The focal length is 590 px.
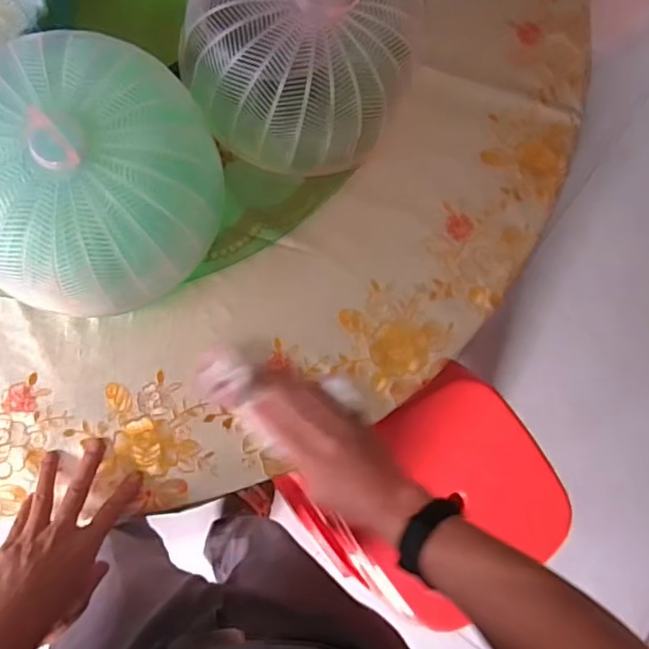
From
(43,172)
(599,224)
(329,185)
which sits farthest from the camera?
(599,224)

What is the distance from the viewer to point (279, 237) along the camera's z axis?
61.8 cm

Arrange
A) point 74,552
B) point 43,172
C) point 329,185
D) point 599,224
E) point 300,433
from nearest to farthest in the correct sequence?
point 43,172 < point 74,552 < point 300,433 < point 329,185 < point 599,224

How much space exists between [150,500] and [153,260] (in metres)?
0.247

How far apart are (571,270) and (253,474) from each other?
1.290 metres

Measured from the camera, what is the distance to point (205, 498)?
0.585 meters

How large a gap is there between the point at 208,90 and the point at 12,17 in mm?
194

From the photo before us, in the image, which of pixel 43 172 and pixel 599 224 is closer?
pixel 43 172

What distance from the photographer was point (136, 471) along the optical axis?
0.574 m

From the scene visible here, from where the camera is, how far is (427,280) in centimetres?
64.6

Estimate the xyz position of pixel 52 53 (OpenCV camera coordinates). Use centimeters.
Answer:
(-21.5, -21.4, 43.6)

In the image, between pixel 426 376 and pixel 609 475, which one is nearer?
pixel 426 376

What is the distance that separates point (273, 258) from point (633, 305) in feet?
4.445

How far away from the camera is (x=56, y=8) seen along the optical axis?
1.818ft

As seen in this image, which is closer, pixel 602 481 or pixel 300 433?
pixel 300 433

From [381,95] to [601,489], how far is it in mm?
1390

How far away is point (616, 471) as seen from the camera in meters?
1.602

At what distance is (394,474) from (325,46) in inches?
15.15

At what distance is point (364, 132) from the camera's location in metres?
0.556

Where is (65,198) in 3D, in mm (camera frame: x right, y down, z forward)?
(-199, -96, 430)

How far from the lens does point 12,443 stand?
55.5cm

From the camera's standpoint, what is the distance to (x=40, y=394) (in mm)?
562

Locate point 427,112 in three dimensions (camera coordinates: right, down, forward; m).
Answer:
(0.109, -0.229, 0.631)
